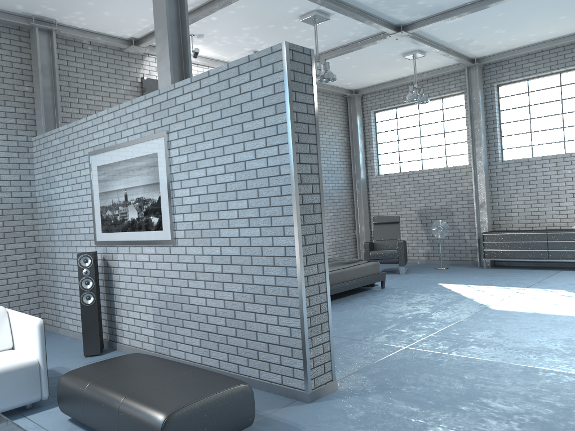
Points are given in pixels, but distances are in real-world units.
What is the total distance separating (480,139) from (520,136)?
2.43ft

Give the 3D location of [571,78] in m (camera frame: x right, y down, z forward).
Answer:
(5.05, -2.44, 8.89)

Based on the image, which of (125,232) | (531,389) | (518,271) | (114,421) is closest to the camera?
(114,421)

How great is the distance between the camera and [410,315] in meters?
5.94

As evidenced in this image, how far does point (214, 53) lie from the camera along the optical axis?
8.24 m

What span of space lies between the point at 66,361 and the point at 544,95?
8.90 meters

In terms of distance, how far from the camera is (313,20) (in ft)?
22.6

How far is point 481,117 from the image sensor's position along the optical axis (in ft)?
31.2

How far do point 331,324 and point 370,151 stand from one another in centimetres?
838

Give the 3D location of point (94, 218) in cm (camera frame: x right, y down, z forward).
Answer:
(-208, 3, 540)

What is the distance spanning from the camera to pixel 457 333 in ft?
16.3

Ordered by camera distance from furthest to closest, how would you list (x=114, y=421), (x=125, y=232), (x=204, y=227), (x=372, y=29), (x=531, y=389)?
(x=372, y=29), (x=125, y=232), (x=204, y=227), (x=531, y=389), (x=114, y=421)

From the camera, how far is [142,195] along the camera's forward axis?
15.5ft

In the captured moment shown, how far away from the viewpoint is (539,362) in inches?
156

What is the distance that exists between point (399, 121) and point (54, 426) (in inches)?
376

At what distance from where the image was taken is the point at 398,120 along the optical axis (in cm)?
1125

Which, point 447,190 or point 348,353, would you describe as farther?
point 447,190

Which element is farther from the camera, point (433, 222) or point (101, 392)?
point (433, 222)

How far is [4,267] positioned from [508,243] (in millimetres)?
8047

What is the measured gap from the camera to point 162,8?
444cm

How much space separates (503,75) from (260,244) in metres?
7.75

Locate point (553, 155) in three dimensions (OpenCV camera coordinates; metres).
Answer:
(4.85, -1.10, 9.10)

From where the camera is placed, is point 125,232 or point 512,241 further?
point 512,241
